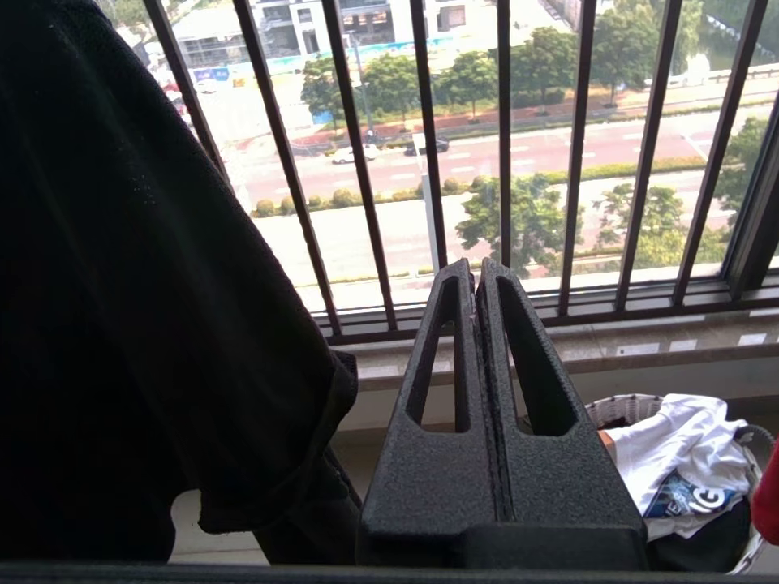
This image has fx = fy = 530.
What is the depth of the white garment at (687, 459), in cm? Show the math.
Actual span: about 21.4 cm
Opposite edges: (662, 401), (713, 518)
Span in the image = sqrt((713 - 662)^2 + (518 - 401)^2) = 128 px
Depth = focal length * actual span / span in the image = 530 * 21.4 / 128 = 88.6 cm
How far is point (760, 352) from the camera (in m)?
1.162
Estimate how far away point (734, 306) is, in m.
1.175
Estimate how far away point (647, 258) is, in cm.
116.3
